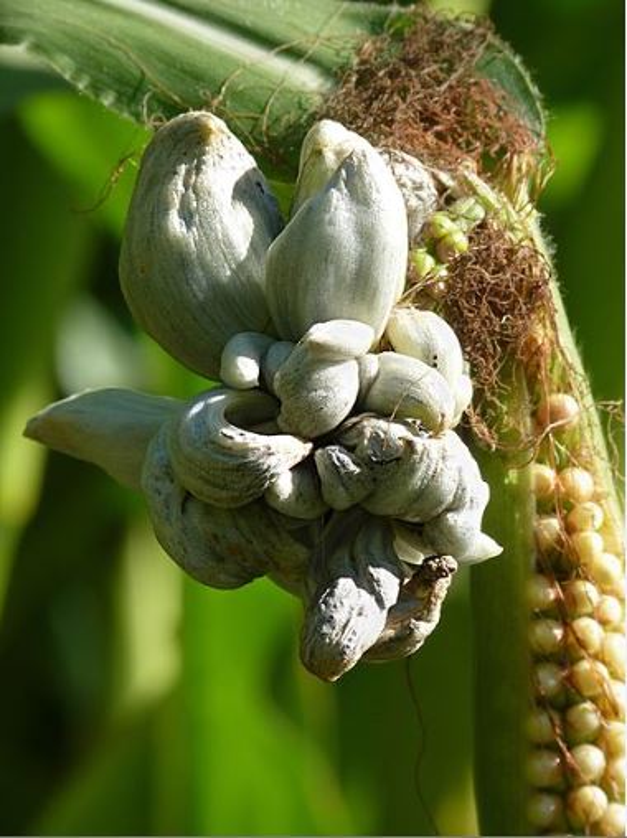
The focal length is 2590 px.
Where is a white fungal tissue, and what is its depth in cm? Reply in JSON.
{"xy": [294, 390], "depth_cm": 52.2}
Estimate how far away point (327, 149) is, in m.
0.54
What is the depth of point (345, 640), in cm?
51.7
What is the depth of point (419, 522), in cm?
52.6
